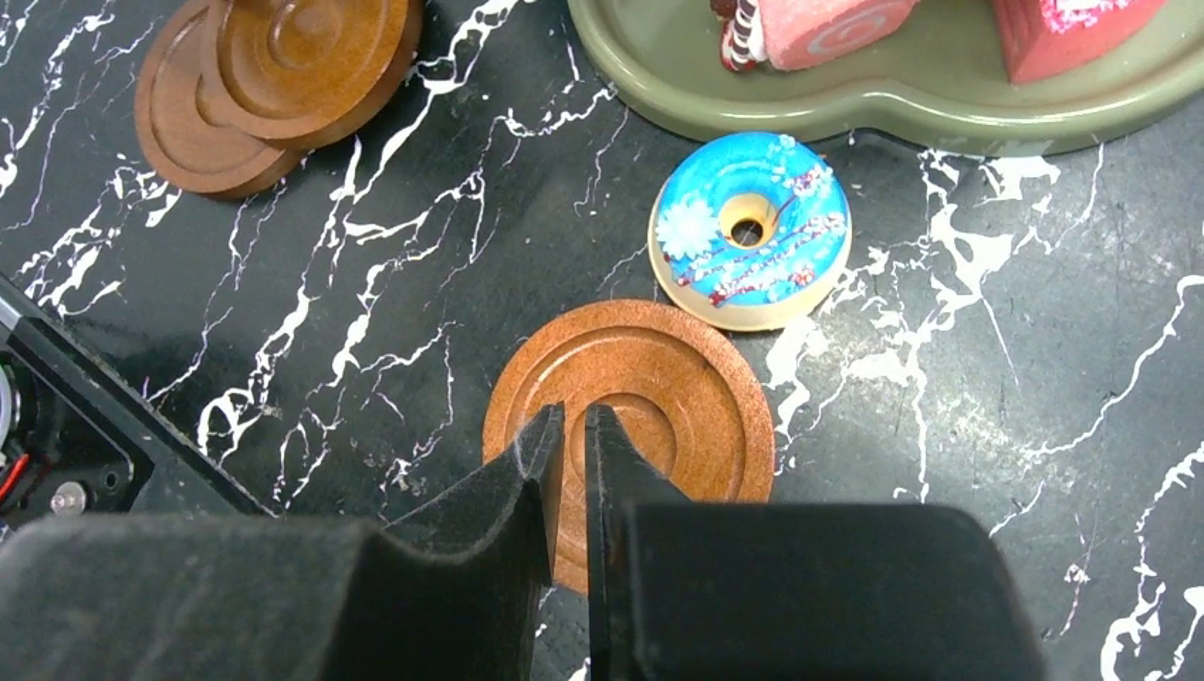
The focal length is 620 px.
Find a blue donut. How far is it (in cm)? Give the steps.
Pixel: (754, 162)
Endpoints: (666, 261), (834, 177)
Size in pixels = √((834 - 666)² + (261 - 177)²) = 188 px
True size ≈ 6.0 cm
Depth = focal length · true size / size in pixels = 620 · 6.0 / 188 = 19.8 cm
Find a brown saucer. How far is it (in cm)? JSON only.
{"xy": [307, 64], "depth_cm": 28.3}
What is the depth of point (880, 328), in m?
0.218
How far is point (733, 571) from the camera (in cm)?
3.2
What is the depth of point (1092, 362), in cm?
20.0
